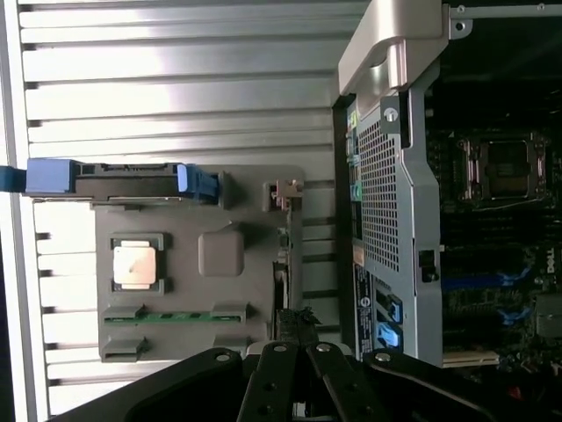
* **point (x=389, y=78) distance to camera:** 8.7 in.
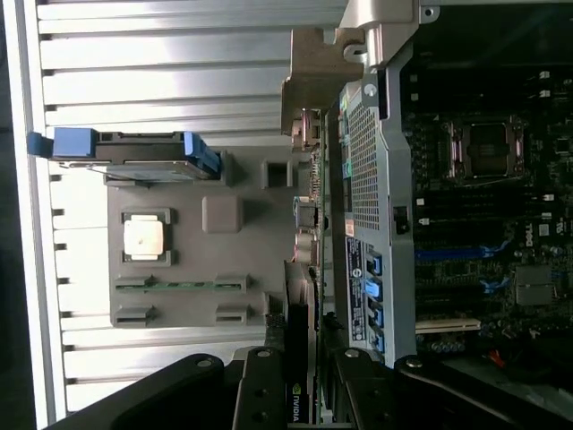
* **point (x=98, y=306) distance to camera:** 16.2 in.
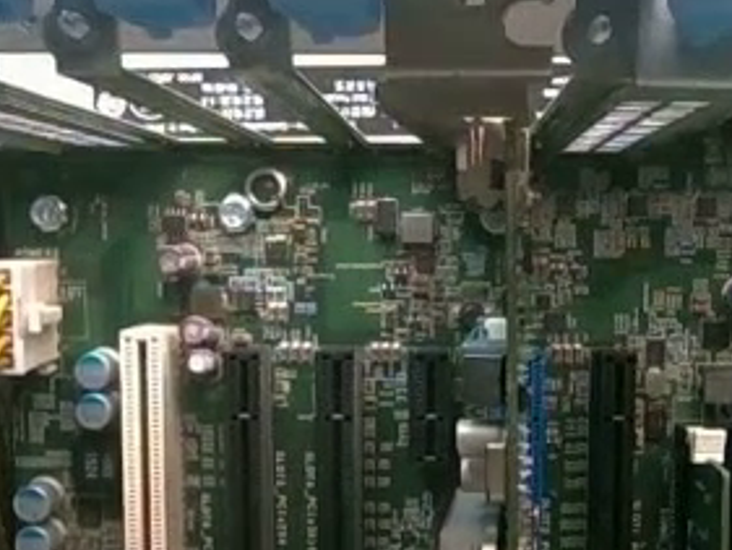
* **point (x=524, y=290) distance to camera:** 9.0 in.
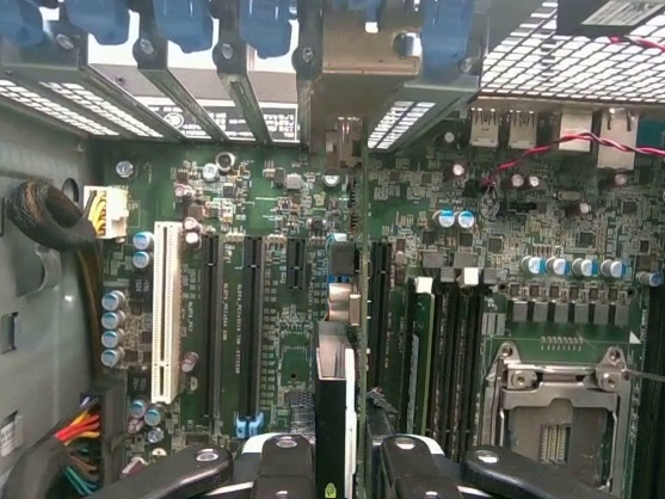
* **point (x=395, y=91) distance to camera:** 5.1 in.
